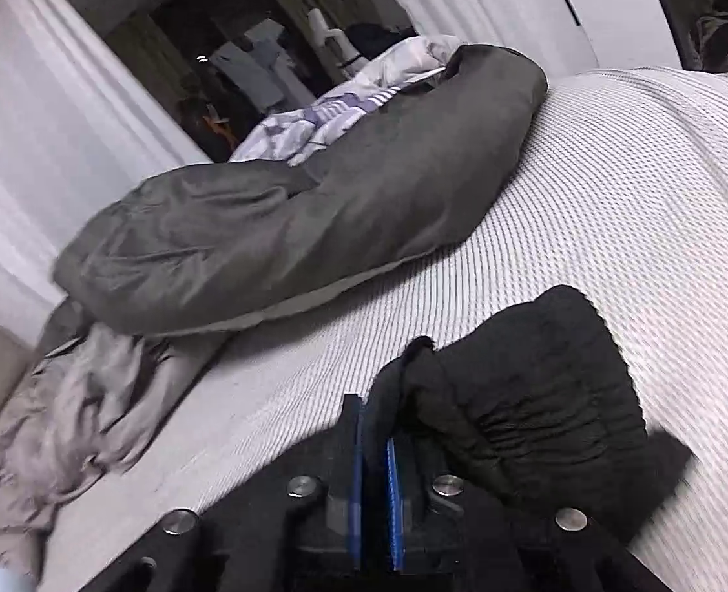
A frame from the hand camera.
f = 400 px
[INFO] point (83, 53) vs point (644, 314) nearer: point (644, 314)
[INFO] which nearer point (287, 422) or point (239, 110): point (287, 422)
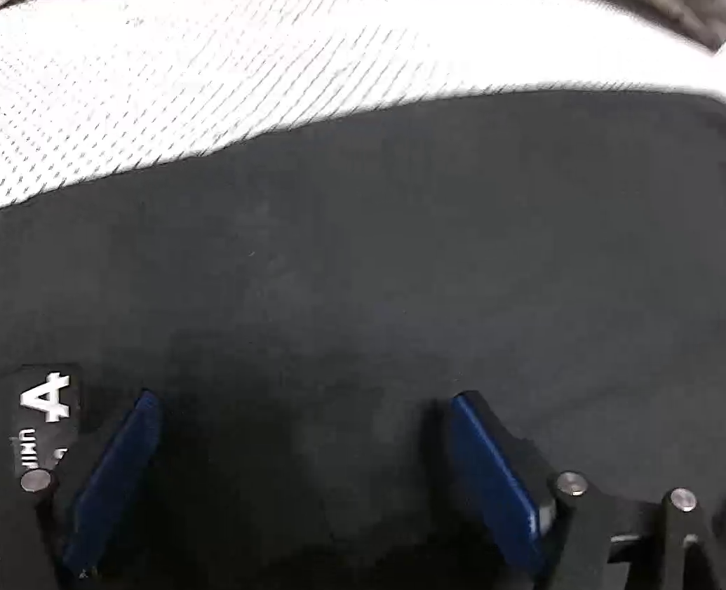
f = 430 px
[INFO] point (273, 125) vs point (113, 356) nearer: point (113, 356)
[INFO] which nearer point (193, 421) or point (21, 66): point (193, 421)
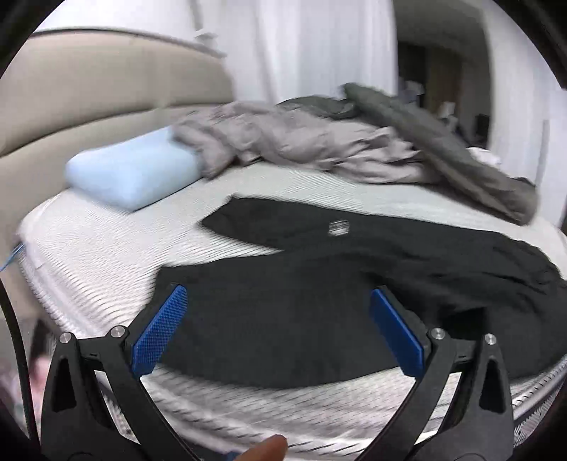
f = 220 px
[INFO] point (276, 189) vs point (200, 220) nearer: point (200, 220)
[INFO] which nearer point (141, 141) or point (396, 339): point (396, 339)
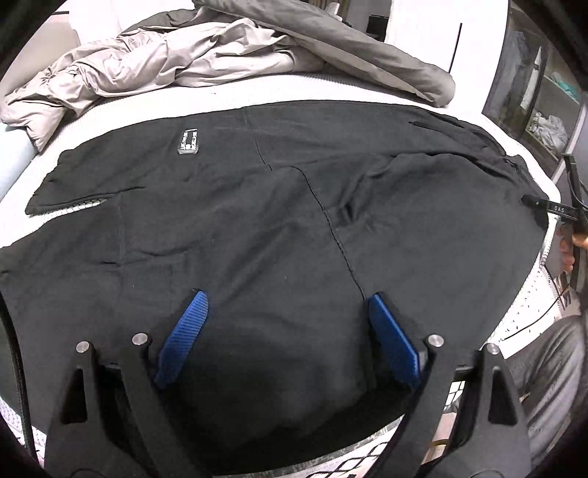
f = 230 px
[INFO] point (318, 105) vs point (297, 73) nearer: point (318, 105)
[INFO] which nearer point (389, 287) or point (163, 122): point (389, 287)
